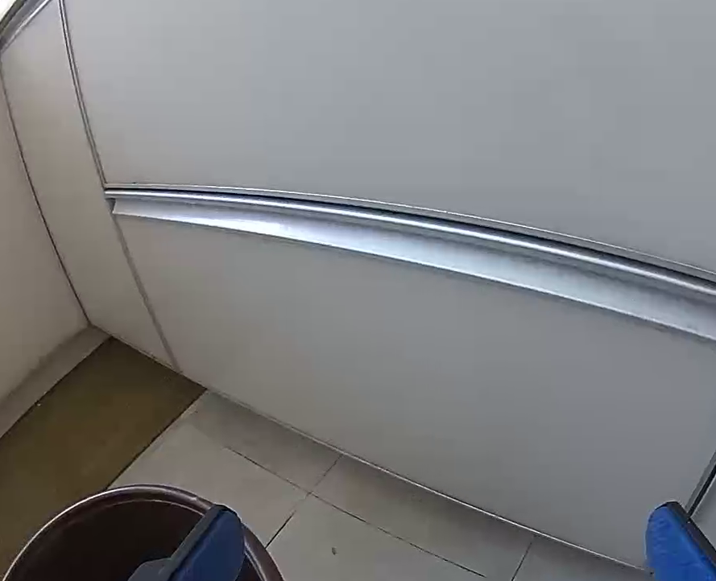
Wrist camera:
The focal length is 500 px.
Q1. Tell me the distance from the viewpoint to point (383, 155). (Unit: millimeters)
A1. Approx. 320 millimeters.

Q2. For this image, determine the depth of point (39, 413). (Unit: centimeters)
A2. Approx. 88.3 centimeters.

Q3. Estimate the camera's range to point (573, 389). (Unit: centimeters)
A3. Approx. 31.8 centimeters.

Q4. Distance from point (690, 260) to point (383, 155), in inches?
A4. Approx. 7.8 inches.

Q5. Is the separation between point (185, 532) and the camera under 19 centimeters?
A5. No.

